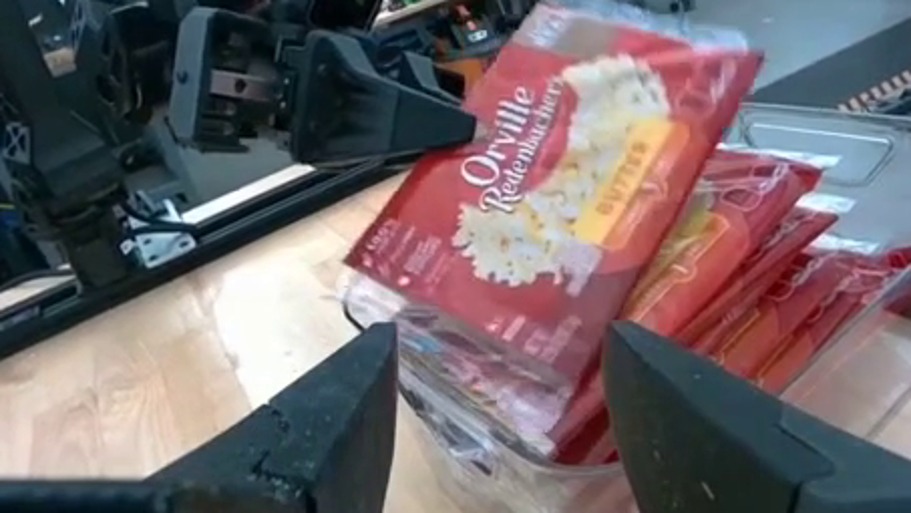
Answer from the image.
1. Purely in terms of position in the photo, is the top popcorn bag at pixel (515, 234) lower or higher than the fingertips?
higher
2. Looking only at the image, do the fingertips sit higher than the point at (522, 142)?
no
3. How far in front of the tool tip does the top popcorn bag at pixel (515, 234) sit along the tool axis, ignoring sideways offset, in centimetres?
12.0
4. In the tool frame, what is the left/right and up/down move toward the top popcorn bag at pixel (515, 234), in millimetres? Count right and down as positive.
[+18, +25]
